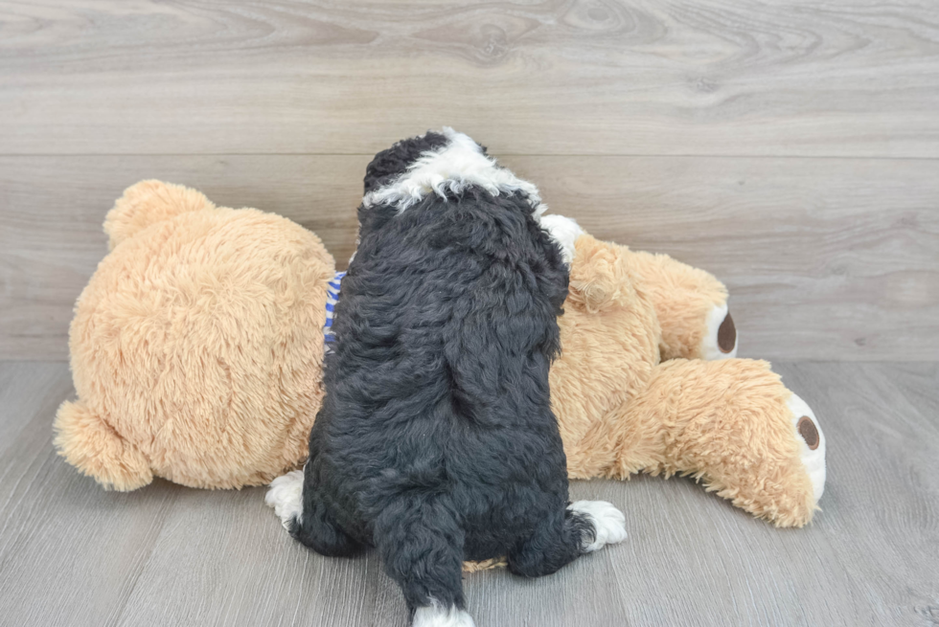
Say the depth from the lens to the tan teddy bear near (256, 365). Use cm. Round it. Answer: About 68 centimetres.
